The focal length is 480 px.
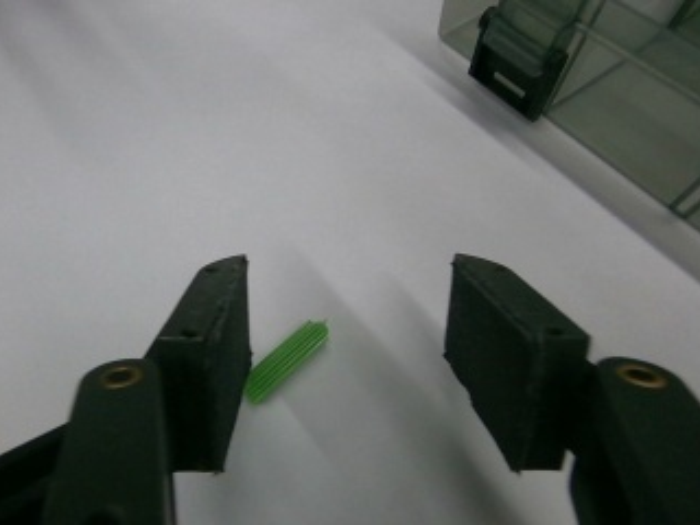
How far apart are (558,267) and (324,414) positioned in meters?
0.072

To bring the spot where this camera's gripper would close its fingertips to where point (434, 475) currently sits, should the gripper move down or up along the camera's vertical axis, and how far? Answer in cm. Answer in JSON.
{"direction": "down", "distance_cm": 4.0}

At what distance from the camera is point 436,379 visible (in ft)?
0.375

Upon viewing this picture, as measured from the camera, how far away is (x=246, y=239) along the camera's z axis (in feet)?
0.431

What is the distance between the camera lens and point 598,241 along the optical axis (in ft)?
0.438

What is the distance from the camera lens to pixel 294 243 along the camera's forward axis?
13.1cm

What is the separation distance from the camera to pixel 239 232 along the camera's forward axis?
132mm

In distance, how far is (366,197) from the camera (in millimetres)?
139

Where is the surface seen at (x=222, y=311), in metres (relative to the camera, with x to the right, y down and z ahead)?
(-0.020, 0.008, 0.074)

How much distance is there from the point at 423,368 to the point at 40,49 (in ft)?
0.589

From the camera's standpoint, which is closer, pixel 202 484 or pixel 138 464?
pixel 138 464

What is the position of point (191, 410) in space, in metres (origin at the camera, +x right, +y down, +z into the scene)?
(-0.023, 0.021, 0.067)

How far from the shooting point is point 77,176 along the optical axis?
0.463 feet

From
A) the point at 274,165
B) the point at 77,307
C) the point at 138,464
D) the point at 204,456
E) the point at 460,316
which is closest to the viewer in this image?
the point at 138,464

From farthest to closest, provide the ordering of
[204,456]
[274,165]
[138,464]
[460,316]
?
[274,165] → [460,316] → [204,456] → [138,464]

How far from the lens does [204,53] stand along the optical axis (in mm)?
168

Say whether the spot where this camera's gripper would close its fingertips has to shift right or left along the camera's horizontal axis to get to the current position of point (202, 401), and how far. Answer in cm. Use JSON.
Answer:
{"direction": "left", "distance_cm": 2.0}

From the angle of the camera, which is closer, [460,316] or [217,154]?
[460,316]

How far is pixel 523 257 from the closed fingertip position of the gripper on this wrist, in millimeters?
51

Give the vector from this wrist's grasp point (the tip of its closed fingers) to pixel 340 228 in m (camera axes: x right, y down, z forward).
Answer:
(-0.002, -0.016, 0.021)

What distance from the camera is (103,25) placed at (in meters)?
0.176

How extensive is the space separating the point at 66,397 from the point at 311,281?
0.067 meters

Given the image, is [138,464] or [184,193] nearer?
[138,464]

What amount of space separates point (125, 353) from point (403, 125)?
0.345ft

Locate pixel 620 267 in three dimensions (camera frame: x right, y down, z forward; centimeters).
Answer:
(7.0, 0.1, 13.0)

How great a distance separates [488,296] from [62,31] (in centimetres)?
18.9
